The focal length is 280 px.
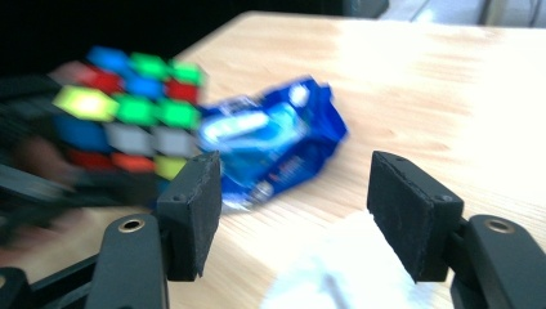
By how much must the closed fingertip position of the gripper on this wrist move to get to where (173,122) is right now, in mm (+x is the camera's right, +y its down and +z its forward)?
(-51, -20, 7)

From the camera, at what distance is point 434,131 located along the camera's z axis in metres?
0.27

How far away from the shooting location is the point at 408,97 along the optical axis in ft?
1.03

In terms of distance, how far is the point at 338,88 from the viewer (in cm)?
35.5

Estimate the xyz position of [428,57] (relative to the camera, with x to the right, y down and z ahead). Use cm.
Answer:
(20.1, -12.5, 35.9)

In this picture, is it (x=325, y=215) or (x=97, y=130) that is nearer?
(x=97, y=130)

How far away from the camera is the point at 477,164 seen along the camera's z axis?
23.7 cm

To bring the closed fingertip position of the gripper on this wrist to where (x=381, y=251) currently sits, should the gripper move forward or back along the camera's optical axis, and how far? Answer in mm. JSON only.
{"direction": "forward", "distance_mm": 93}

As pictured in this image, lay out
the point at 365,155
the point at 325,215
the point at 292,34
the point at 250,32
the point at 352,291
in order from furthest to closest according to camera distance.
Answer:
the point at 250,32 > the point at 292,34 > the point at 365,155 > the point at 325,215 > the point at 352,291

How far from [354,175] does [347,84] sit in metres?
0.15

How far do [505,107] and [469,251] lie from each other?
289 mm

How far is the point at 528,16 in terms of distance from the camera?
120.5 centimetres

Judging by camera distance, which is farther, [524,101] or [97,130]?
[524,101]

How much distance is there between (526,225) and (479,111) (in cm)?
12.8

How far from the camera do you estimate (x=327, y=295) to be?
0.632 ft

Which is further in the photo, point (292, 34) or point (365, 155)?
point (292, 34)

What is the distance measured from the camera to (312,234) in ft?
0.74

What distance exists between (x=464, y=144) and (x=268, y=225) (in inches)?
7.56

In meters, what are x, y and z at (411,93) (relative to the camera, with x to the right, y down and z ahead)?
(0.159, -0.070, 0.318)

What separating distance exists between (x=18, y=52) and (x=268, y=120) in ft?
2.79

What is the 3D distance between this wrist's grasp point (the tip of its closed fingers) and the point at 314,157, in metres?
0.15

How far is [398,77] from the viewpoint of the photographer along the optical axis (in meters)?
0.34

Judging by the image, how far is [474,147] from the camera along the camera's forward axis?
0.25 m

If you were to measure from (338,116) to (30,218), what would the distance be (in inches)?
8.60

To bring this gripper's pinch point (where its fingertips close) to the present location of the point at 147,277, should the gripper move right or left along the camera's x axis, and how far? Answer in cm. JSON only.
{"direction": "left", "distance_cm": 3.1}

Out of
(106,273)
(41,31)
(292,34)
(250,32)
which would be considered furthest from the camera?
(41,31)

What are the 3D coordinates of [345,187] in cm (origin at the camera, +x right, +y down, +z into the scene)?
(6.6, 3.0, 25.0)
